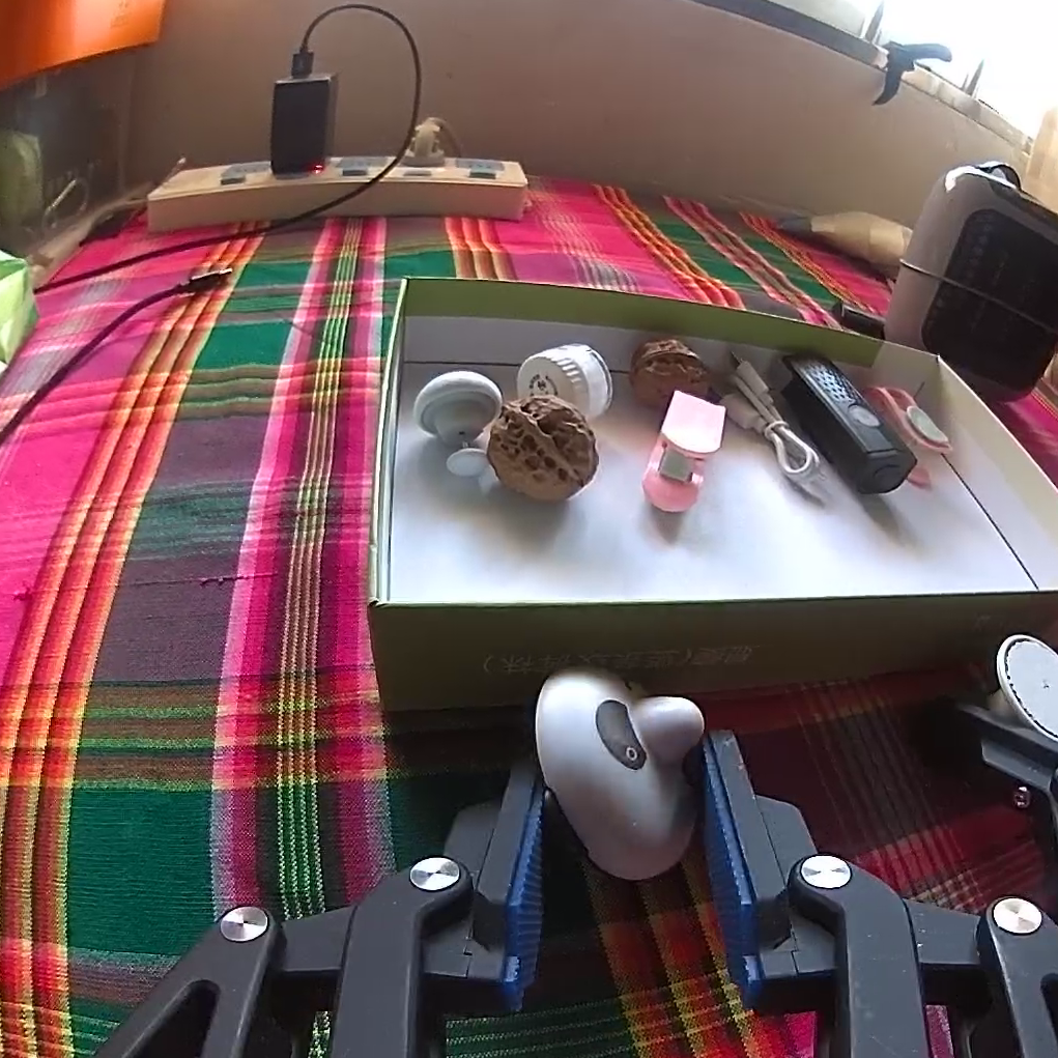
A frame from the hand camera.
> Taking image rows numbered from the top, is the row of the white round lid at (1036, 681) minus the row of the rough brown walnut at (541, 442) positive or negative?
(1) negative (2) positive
(2)
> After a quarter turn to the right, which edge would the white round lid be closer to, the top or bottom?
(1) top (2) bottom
(2)
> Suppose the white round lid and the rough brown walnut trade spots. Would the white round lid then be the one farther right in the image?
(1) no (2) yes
(1)
